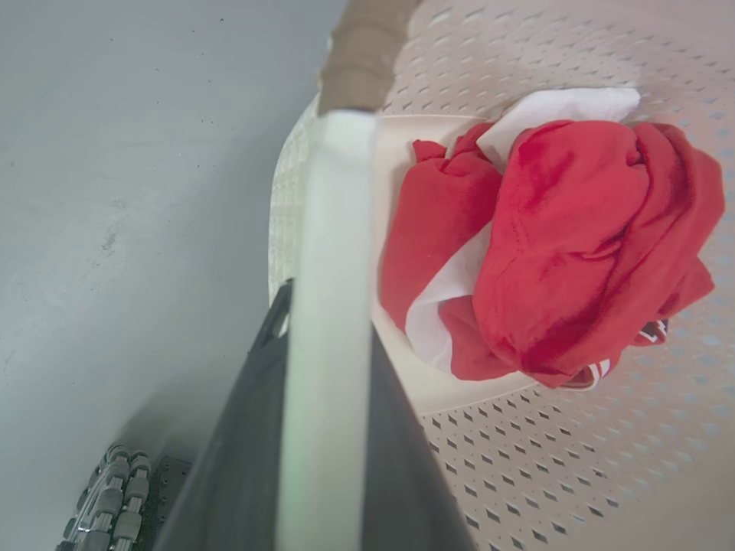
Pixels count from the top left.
I'm trying to figure out if the surface at (410,176) or the surface at (122,308) is closer to the camera. Which?
(A) the surface at (410,176) (B) the surface at (122,308)
Answer:
A
how much behind the surface at (422,200) is the surface at (79,466)
(A) 15.7 centimetres (B) 25.3 centimetres
Answer:
A
Give the depth of the surface at (39,187) relative to the camera.
(A) 58.1 centimetres (B) 33.5 centimetres
Answer:
B
Camera-to-surface at (516,245) range?
(A) 21.1 centimetres (B) 10.8 centimetres (C) 41.2 centimetres (D) 5.6 centimetres
Answer:
A
Is the surface at (587,241) less than 50 centimetres away from where the picture was taken?
(A) No (B) Yes
Answer:
B
I need the actual distance from the surface at (422,200) to the surface at (516,245), not the on-screen one.
(A) 9.3 centimetres (B) 4.0 centimetres (C) 6.1 centimetres
Answer:
C
